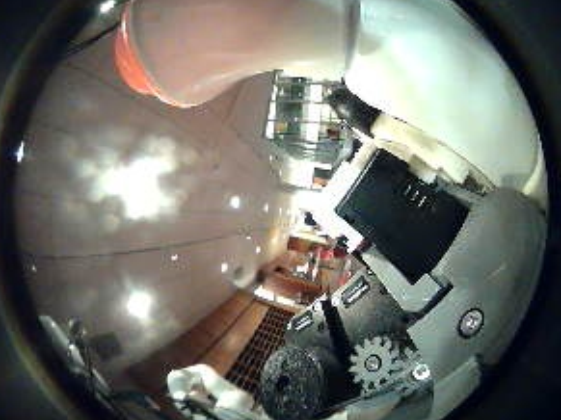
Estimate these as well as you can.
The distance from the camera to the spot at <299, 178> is 5.28 m.
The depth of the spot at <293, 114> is 4.12 m.
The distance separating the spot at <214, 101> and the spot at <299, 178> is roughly 3.83 m.
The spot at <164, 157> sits 1.60 m from the camera.
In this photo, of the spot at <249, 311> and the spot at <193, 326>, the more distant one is the spot at <249, 311>.
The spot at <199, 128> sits 1.95 m from the camera.
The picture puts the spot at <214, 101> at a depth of 2.00 m.
